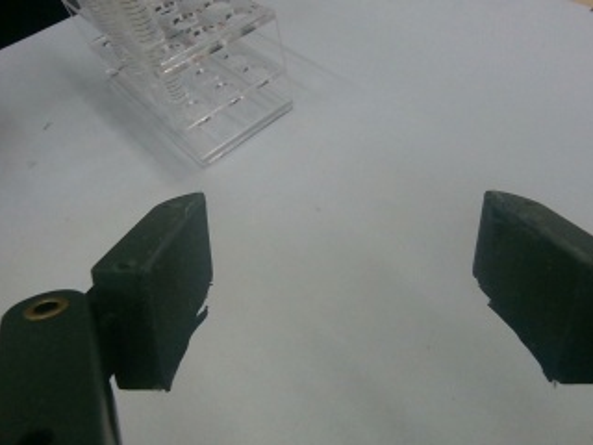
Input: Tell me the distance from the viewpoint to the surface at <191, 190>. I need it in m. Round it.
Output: 0.26 meters.
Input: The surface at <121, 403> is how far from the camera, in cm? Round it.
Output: 19 centimeters.
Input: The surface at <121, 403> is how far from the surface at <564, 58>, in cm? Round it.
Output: 35 centimeters.
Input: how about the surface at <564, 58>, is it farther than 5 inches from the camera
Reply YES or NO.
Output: YES.
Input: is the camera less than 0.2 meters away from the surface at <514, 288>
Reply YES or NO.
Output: YES.
